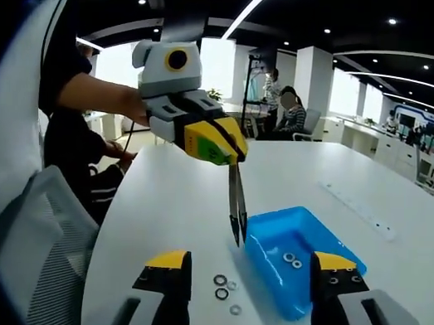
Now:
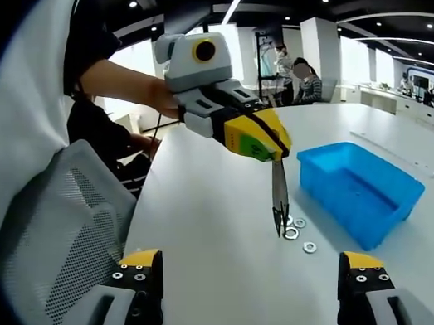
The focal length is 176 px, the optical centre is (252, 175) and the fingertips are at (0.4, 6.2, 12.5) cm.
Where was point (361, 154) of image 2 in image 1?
[311, 222]
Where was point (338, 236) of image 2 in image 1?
[264, 304]
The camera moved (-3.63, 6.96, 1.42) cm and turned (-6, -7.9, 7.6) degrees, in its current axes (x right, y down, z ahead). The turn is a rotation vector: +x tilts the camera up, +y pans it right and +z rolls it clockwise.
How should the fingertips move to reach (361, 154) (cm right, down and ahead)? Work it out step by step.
Match in image 1: (311, 222)
Lens distortion: too large to triangulate
Depth by eye: about 25.5 cm
Right of the camera: about 18.4 cm
Down from the camera: about -3.5 cm
From the fingertips = (right, down, depth) - fingertips = (18.4, -3.5, 25.5) - (0.4, 6.2, 12.5) = (18.0, -9.7, 13.0) cm
Between the fingers? no
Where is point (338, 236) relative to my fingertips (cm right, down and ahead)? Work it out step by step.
Match in image 1: (264, 304)
Lens distortion: too large to triangulate
Depth by eye: about 17.7 cm
Right of the camera: about 9.9 cm
Down from the camera: about 7.1 cm
From the fingertips = (right, down, depth) - fingertips = (9.9, 7.1, 17.7) - (0.4, 6.2, 12.5) = (9.5, 0.9, 5.2) cm
Between the fingers? no
